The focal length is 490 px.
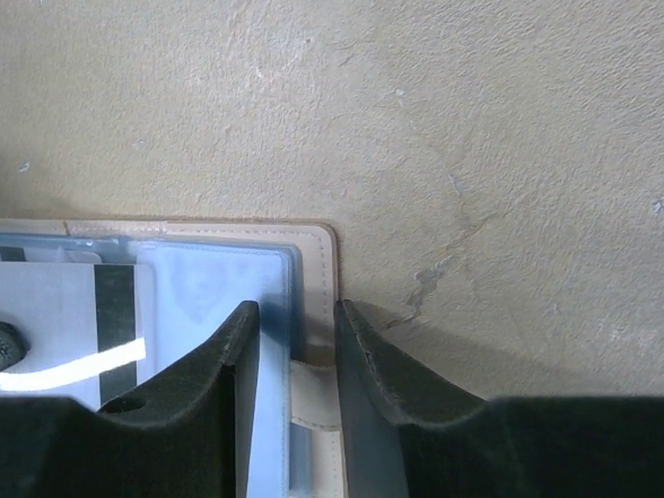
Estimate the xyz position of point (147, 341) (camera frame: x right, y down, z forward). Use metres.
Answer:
(-0.066, 0.033, 0.171)

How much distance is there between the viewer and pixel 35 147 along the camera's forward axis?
171 millimetres

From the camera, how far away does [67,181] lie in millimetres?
171

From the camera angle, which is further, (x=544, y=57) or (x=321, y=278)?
(x=321, y=278)

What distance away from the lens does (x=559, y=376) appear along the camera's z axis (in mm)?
138

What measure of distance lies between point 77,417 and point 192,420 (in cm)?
2.7

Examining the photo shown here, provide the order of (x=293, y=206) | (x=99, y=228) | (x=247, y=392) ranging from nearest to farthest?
(x=247, y=392) < (x=293, y=206) < (x=99, y=228)

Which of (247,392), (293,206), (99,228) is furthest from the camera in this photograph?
(99,228)

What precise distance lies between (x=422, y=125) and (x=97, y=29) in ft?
0.347

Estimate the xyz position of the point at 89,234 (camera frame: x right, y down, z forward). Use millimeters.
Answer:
(-89, -5, 174)

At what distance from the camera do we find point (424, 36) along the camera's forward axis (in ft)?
0.406

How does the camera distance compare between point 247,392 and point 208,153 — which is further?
point 208,153

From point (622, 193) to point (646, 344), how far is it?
40mm

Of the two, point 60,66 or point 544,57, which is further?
point 60,66

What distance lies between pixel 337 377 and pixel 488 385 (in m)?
0.044

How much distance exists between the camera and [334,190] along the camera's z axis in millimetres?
142

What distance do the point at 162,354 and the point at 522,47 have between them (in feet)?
0.477

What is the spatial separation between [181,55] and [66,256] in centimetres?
8.8

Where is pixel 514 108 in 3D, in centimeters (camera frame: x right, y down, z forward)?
(4.4, -3.4, 12.2)

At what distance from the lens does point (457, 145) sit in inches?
5.07

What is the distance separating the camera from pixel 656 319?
0.127 m

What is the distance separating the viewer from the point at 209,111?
14.7cm

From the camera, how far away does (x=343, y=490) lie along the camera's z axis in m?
0.169
